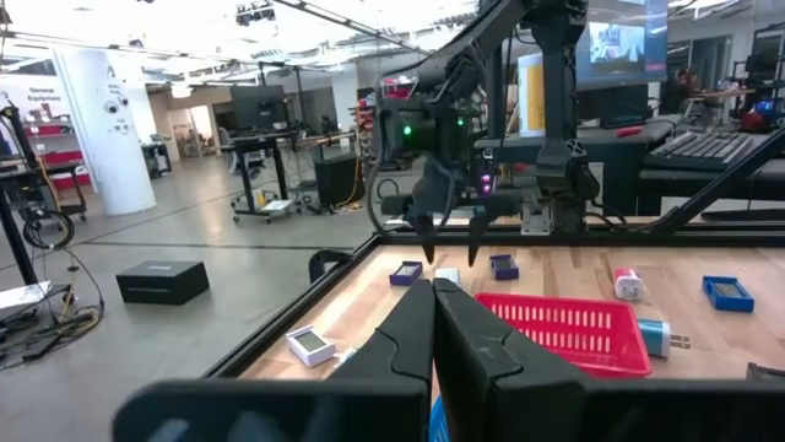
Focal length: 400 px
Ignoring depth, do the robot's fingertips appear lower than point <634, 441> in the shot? No.
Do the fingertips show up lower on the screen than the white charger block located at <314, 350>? No.
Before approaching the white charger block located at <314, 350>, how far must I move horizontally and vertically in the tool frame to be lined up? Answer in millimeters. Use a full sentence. The in-plane displacement from the gripper axis to the white charger block located at <314, 350> amounts to 102 millimeters to the left and 227 millimeters down.
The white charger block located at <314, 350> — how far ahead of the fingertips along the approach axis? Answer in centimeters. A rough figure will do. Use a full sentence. The approach depth from the fingertips to the white charger block located at <314, 350> is about 27 centimeters.
